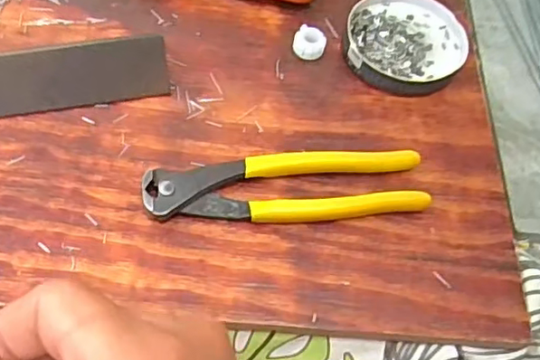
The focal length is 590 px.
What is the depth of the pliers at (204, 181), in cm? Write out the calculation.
Opposite edges: (145, 211), (428, 193)
True size parallel to the image plane: about 16.8 cm
Size in the image = sqrt((428 - 145)^2 + (211 - 193)^2) = 284 px
Distance = focal length * true size / size in the image = 590 * 16.8 / 284 = 34.9 cm
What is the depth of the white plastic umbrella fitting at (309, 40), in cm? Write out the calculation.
Opposite edges: (306, 24), (306, 60)
True size parallel to the image plane: about 2.5 cm
Size in the image = 60 - 24 = 36 px
Distance = focal length * true size / size in the image = 590 * 2.5 / 36 = 41.0 cm
